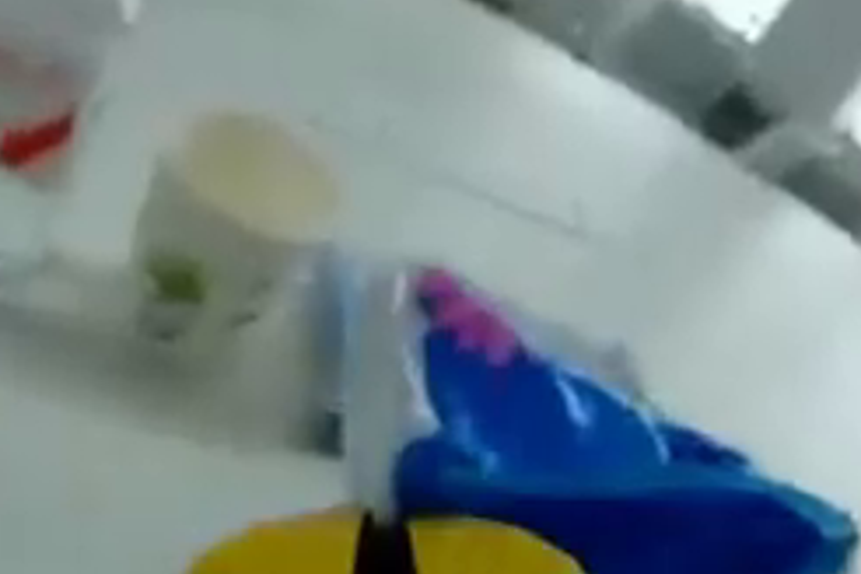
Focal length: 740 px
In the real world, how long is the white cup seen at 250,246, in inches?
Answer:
about 3.5 inches
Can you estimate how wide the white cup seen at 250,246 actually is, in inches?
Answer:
about 2.3 inches
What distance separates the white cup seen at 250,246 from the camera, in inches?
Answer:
about 9.2 inches
